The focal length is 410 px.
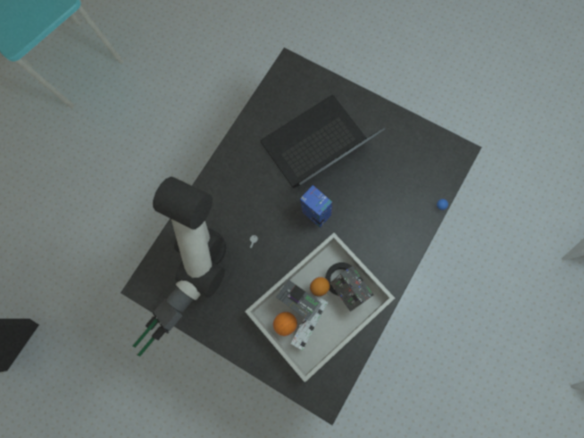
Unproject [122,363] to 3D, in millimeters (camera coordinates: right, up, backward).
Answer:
(-842, -723, -2061)

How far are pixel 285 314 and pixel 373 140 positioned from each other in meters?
0.729

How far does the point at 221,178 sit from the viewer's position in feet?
5.126

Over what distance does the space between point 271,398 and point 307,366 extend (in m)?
0.717

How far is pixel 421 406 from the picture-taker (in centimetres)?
190.0

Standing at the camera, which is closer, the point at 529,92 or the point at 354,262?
the point at 354,262

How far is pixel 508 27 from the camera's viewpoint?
2358 millimetres

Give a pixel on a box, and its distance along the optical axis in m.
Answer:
(299, 300), 1.310 m

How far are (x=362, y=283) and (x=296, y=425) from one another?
101.3 centimetres

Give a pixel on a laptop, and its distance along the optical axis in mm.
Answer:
(314, 141), 1558 mm

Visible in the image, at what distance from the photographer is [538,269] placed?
2.012 meters

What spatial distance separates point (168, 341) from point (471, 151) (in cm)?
165.5

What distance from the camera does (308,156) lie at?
5.067ft

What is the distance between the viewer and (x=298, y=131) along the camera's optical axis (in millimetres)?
1573

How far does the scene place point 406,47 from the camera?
7.789 feet

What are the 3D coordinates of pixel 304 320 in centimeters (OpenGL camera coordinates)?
(4.4, -34.3, -136.3)

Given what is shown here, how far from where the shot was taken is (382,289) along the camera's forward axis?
52.86 inches

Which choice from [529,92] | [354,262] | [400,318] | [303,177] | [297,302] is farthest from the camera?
[529,92]

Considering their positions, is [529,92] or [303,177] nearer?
[303,177]
